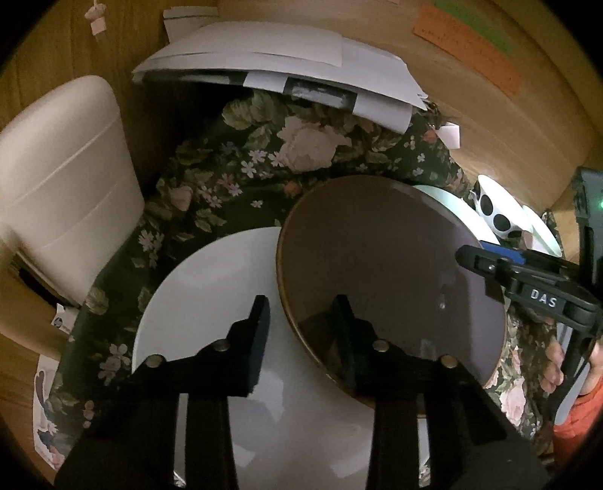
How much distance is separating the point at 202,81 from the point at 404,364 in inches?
7.45

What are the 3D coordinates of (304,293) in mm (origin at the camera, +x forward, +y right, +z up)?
(128, 2, -28)

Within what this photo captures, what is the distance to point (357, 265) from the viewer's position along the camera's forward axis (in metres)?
0.161

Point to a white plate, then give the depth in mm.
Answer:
(211,294), 133 mm

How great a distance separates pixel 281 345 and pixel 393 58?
263 millimetres

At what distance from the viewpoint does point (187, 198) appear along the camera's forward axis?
0.164 m

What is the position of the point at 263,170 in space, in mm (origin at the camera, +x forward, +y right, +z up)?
(197, -34, 65)

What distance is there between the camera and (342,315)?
0.345 ft

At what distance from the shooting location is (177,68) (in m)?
0.104

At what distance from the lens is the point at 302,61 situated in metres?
0.115

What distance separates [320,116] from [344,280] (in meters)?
0.126

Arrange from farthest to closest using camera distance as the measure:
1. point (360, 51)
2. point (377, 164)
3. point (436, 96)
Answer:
point (436, 96)
point (377, 164)
point (360, 51)

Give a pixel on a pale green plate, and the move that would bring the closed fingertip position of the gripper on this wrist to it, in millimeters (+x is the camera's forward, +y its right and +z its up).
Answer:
[456, 207], offset (134, 212, 84)

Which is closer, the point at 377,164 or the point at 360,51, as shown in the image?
the point at 360,51

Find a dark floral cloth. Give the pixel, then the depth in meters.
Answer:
(234, 177), 0.200 meters

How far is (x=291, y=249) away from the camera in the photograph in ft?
0.465

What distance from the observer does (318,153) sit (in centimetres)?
18.8

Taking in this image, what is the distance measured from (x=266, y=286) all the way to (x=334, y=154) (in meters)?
0.125

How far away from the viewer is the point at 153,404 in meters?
0.048

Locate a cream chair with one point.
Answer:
(64, 177)

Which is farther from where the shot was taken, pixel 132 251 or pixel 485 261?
pixel 485 261
